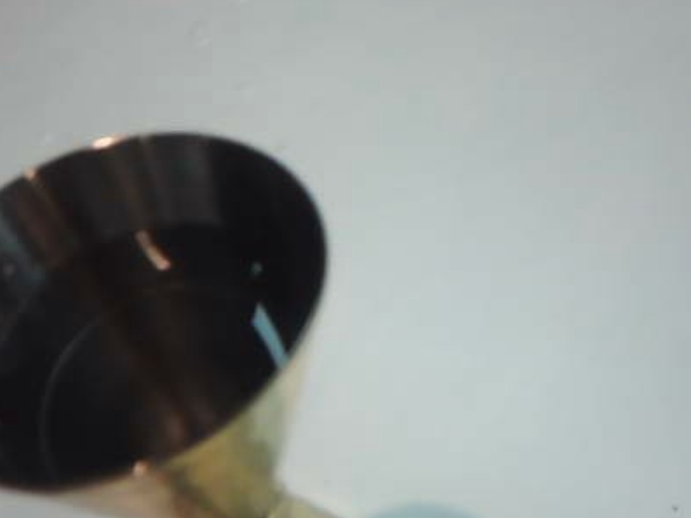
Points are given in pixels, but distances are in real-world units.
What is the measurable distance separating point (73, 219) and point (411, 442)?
0.125 meters

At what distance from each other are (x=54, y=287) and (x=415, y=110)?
201mm

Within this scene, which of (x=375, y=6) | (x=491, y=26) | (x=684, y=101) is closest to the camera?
(x=684, y=101)

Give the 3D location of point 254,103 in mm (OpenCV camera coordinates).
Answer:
(-33, -57, 293)

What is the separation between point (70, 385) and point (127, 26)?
0.283 metres

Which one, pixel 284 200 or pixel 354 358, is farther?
pixel 354 358

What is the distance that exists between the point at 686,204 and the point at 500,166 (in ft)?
0.177

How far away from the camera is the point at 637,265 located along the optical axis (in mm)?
219

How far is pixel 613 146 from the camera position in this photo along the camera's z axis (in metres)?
0.249

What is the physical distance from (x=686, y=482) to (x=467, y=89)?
151 millimetres

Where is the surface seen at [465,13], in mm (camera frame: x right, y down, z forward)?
(45, -93, 308)

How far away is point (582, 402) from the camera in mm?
195

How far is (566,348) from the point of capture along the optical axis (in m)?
0.205

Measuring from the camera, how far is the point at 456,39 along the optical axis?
29.8 centimetres

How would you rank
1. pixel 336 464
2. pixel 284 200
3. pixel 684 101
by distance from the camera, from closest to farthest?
1. pixel 284 200
2. pixel 336 464
3. pixel 684 101

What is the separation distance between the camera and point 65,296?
0.091 metres

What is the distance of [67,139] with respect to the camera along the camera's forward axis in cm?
29.7

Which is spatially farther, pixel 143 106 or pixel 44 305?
pixel 143 106

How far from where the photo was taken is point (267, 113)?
288 mm

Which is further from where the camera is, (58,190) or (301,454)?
(301,454)

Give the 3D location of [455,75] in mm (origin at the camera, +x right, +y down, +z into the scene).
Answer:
(38, -64, 284)

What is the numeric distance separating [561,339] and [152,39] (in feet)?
0.712

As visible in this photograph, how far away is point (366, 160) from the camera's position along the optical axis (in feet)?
0.863
